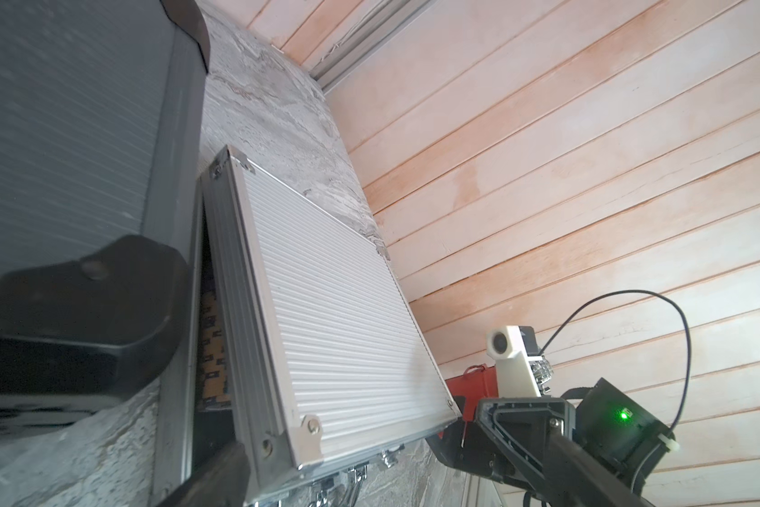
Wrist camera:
end effector tip to the ribbed silver case at pixel (340, 390) distance = 9cm
